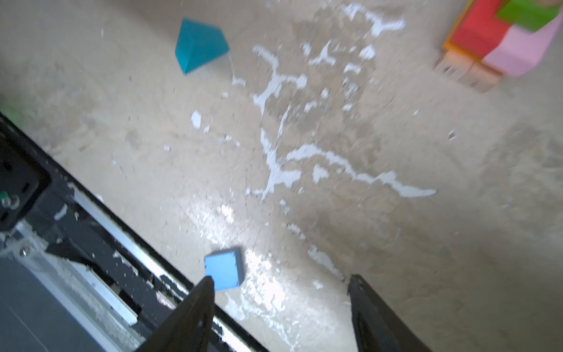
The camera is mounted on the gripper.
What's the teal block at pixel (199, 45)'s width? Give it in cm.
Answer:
It measures about 5.4 centimeters.
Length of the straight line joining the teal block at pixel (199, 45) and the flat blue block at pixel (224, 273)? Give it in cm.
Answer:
Best guess: 20.6 centimeters.
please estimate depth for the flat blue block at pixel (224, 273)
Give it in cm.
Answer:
The depth is 17.9 centimeters.
